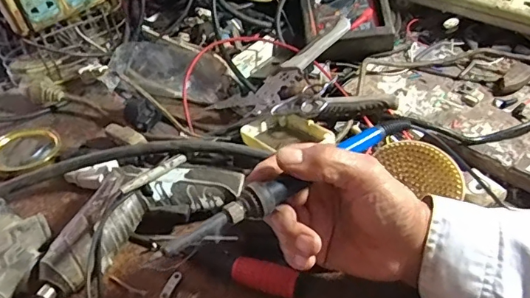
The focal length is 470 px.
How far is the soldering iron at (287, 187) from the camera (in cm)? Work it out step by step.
Edges: (159, 249), (410, 123)
Physical span across the line of sight ≈ 19.1 cm
Span in the image = √((410 − 159)² + (249 − 123)²) = 281 px
Distance = focal length × physical span ÷ span in the image = 470 × 19.1 ÷ 281 = 31.9 cm
